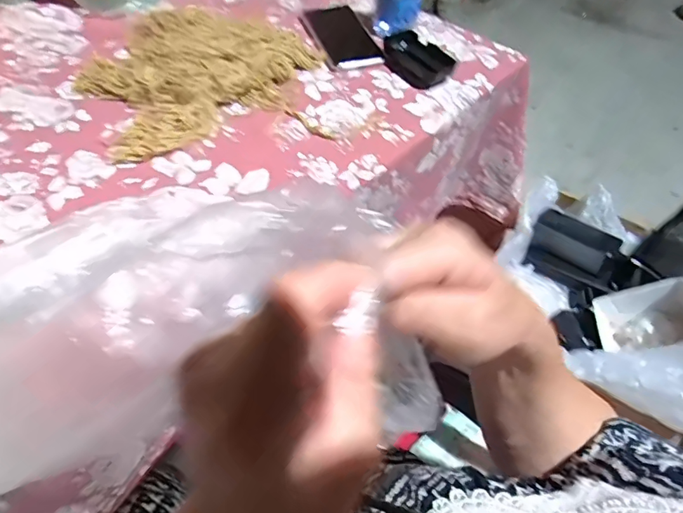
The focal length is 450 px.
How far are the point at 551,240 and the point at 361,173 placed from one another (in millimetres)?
409

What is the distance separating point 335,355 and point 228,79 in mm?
481

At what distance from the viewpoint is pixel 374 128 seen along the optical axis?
0.533 m

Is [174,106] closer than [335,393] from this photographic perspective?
No

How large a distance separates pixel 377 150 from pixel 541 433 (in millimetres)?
331

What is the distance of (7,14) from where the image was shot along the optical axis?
67.6cm

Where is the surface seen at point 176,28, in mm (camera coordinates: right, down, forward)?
(-207, -285, 565)

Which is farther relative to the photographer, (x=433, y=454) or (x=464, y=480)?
(x=433, y=454)

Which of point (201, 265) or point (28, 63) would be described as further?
point (28, 63)

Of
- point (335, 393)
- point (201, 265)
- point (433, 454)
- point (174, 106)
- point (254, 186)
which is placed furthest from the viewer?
point (433, 454)

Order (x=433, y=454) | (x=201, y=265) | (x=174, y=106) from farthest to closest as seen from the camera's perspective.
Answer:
(x=433, y=454)
(x=174, y=106)
(x=201, y=265)

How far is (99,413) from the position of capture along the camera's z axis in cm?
25.0

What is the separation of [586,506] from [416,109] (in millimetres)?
455

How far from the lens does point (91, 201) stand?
0.459 metres

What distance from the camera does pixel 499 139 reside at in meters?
0.722

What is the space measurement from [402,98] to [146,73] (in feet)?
1.034

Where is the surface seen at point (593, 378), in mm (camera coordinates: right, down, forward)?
(301, 146, 538)

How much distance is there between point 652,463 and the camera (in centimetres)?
26.6

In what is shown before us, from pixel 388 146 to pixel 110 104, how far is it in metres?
0.345

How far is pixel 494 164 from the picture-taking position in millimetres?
751

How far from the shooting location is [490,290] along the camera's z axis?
8.36 inches

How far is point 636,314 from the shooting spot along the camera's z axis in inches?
24.20

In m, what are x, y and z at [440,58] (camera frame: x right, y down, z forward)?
(0.131, -0.262, 0.597)
